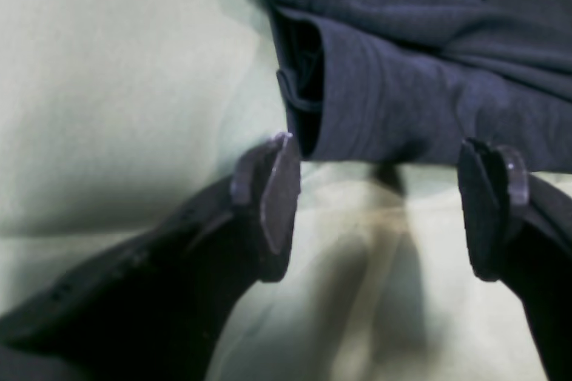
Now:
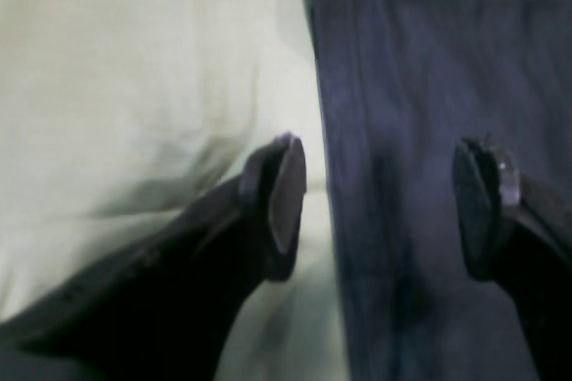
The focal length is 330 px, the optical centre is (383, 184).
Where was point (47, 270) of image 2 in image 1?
out of view
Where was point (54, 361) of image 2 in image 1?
on the gripper
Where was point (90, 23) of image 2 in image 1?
out of view
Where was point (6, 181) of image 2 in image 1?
out of view
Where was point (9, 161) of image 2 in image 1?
out of view
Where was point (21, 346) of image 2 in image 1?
on the gripper
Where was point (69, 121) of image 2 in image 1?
out of view
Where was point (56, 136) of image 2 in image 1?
out of view
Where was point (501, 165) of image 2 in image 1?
on the gripper
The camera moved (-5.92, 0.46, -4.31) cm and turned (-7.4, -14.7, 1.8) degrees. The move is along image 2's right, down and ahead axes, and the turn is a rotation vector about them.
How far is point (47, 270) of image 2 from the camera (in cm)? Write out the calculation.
Match in image 1: out of view, so can't triangulate
Depth ≈ 13.7 cm
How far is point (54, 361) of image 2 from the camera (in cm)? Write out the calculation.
Match in image 1: it moves with the camera, so can't triangulate
Depth ≈ 4.2 cm
